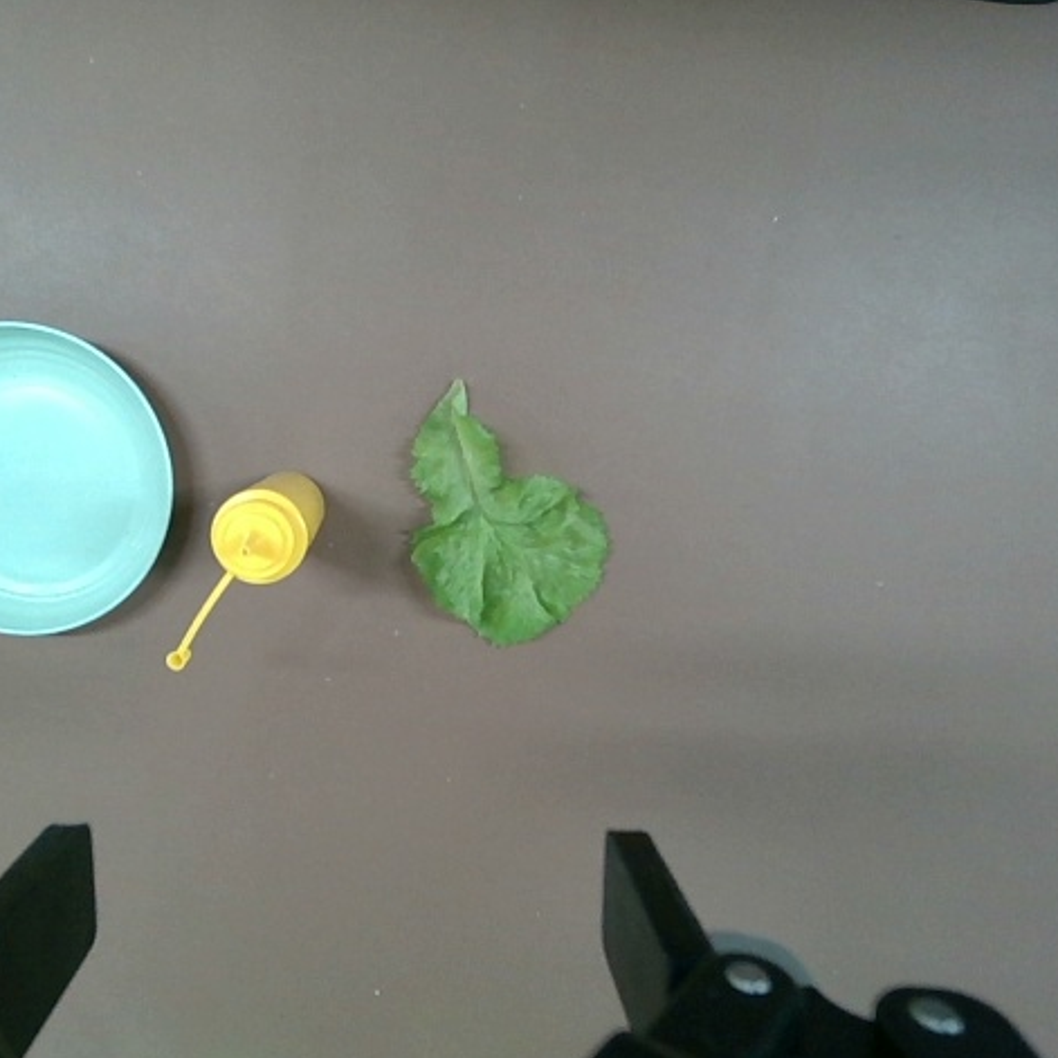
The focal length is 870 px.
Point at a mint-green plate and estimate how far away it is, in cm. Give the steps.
Position in the image: (16, 472)
Edges: (17, 322), (17, 634)
Size in pixels = 634 - 322 = 312 px
Actual size ~ 19.9 cm
Depth = focal length * actual size / size in pixels = 870 * 19.9 / 312 = 55.5 cm
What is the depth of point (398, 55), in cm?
52.5
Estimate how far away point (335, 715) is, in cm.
59.3
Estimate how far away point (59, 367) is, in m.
0.55
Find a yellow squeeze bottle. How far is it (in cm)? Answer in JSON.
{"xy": [266, 524], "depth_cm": 42.0}
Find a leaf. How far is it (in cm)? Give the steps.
Position in the image: (511, 553)
Edges: (413, 458), (571, 608)
Size in pixels = sqrt((571 - 413)**2 + (608 - 458)**2) = 218 px
Actual size ~ 14.3 cm
Depth = focal length * actual size / size in pixels = 870 * 14.3 / 218 = 57.1 cm
